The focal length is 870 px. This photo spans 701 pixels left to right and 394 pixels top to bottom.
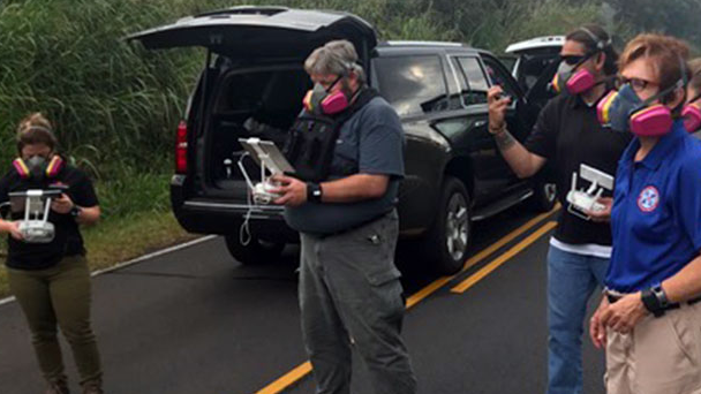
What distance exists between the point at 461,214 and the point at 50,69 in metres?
5.93

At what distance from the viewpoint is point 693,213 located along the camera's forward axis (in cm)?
246

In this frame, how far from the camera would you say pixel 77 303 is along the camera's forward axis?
4.39 metres

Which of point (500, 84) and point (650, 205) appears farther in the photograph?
point (500, 84)

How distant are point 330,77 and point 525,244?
483 cm

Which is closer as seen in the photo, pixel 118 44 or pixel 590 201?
pixel 590 201

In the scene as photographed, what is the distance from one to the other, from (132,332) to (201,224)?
106cm

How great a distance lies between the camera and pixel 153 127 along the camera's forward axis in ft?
37.1

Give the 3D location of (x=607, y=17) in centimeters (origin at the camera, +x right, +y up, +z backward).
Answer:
(1163, 813, -3956)

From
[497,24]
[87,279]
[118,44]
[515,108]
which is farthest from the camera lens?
[497,24]

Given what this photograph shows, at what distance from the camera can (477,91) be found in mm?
7851

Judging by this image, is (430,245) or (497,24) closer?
(430,245)

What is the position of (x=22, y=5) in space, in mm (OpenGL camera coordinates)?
(-4326, 2532, -11483)

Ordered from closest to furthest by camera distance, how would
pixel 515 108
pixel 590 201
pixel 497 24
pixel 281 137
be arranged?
pixel 590 201 < pixel 281 137 < pixel 515 108 < pixel 497 24

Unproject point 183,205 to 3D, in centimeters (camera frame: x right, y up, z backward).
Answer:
(-126, -7, -661)

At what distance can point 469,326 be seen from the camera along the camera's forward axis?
5.75 meters

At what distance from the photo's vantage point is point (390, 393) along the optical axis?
3867 millimetres

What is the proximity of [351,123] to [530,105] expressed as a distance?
18.4 feet

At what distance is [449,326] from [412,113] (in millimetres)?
1797

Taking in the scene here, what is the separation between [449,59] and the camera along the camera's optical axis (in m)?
7.59

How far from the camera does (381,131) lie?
373 centimetres

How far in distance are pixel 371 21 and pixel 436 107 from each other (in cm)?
1279

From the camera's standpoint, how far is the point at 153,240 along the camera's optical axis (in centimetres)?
862
